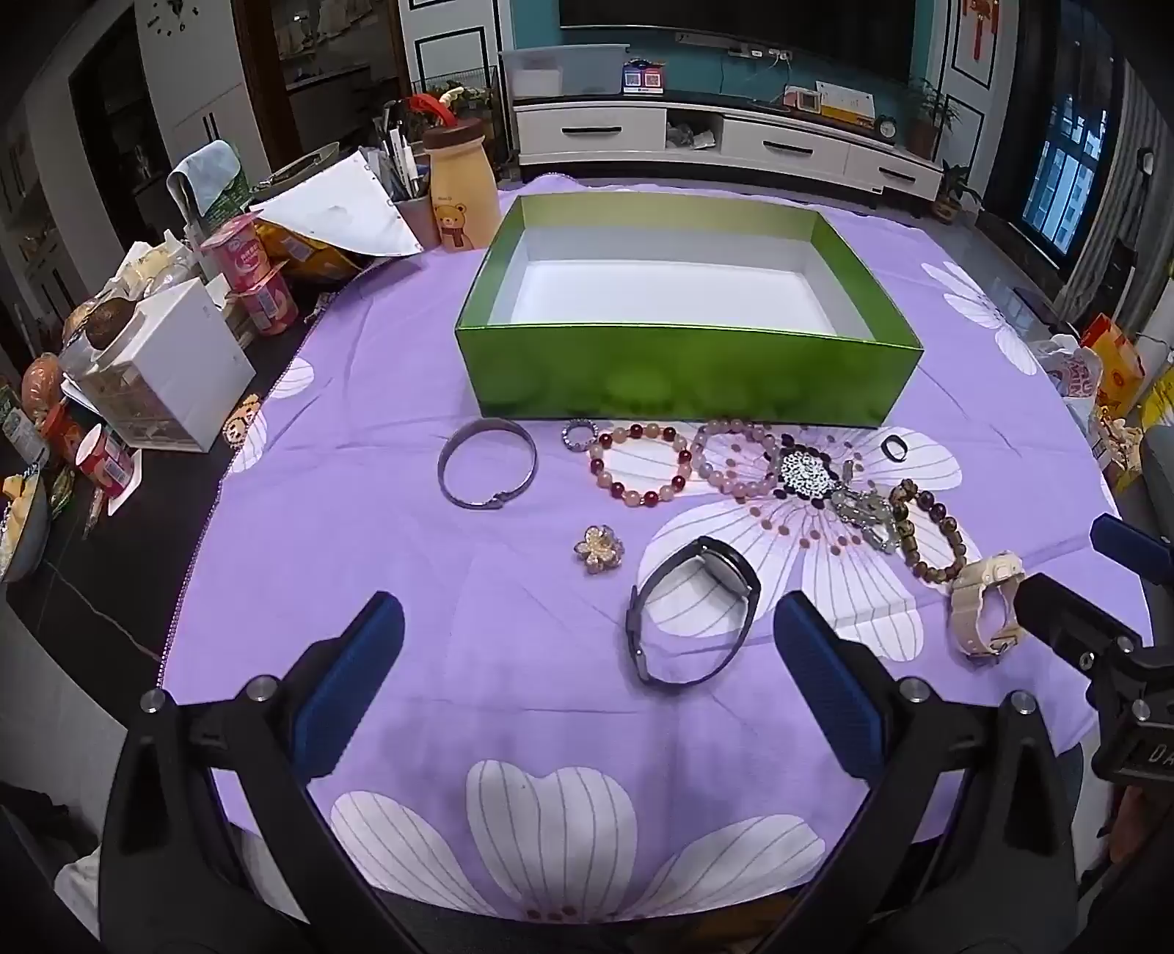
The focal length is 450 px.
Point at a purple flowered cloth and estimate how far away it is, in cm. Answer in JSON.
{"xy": [441, 587], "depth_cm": 22.1}
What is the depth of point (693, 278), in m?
0.38
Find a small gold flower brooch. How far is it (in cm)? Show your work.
Location: (600, 549)
Opposite edges: (585, 529), (612, 570)
Size in the image = sqrt((612 - 585)^2 + (570 - 529)^2) = 49 px
Physical size ≈ 2.4 cm
Distance from the camera = focal length * physical size / size in the image = 450 * 2.4 / 49 = 22.0 cm
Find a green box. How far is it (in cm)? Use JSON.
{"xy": [683, 381], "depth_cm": 25.1}
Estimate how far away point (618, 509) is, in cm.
24.5
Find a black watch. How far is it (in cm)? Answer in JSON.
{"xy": [690, 609], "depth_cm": 21.0}
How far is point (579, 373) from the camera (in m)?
0.25
